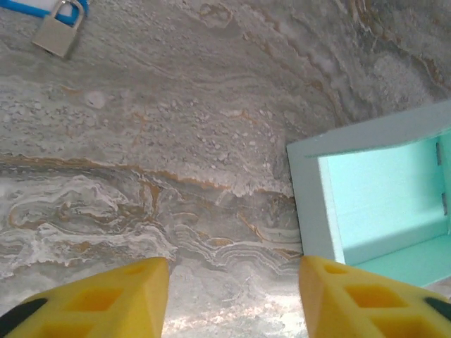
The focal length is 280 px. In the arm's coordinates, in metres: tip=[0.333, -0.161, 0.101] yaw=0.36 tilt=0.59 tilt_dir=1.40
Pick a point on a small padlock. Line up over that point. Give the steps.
Small padlock: at (55, 36)
Spot straight below the gripper: (189, 231)
Offset right in the picture: about -0.075 m
Offset up in the picture: about 0.110 m
Picture right, in the arm's axes = (cos(yaw), sin(yaw)) = (cos(0.36), sin(0.36)) = (0.936, 0.352)
Picture up, in the arm's axes = (-sin(yaw), cos(yaw)) = (-0.352, 0.936)
Move = offset right * picture right + offset up * picture up = -0.075 * (0.936, 0.352) + 0.110 * (-0.352, 0.936) = (-0.109, 0.077) m
Target = tip + move = (0.333, -0.161) + (-0.109, 0.077) = (0.224, -0.084) m
Length of the move = sqrt((-0.109)^2 + 0.077^2) = 0.133 m
Lined up before moving (within 0.02 m)? 0.133 >= 0.02, so no
